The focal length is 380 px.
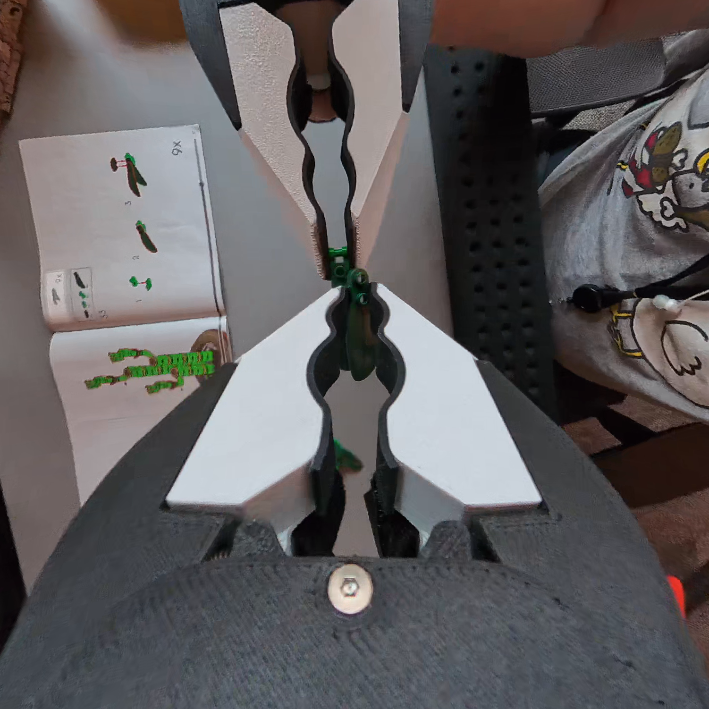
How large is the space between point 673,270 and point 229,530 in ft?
1.29

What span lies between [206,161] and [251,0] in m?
0.27

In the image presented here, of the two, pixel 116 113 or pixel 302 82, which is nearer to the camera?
pixel 302 82

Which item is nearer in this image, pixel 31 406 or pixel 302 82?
pixel 302 82

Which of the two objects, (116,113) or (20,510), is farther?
(20,510)

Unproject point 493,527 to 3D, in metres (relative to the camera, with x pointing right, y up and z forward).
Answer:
(0.022, -0.027, 0.063)

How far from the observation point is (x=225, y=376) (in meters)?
0.09

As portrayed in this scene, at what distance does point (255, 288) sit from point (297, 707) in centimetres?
38.1

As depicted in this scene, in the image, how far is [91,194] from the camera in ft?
1.23

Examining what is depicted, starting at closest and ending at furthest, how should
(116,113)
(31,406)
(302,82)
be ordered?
1. (302,82)
2. (116,113)
3. (31,406)

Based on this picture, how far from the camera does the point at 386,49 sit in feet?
0.42

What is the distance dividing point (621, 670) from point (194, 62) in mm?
488

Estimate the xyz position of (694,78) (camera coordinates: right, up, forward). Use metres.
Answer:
(0.283, 0.231, 0.291)

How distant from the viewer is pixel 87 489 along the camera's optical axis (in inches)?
16.78

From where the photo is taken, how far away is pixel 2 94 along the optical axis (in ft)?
1.14

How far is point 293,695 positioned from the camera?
4.5 cm

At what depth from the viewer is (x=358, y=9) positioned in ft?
0.41

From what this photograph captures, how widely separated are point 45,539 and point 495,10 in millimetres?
650

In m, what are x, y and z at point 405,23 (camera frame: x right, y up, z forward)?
(0.019, 0.120, 0.127)

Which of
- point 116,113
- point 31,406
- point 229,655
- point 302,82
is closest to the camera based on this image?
point 229,655

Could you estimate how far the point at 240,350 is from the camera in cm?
40.7

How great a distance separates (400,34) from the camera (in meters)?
0.13

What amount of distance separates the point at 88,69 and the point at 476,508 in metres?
0.51
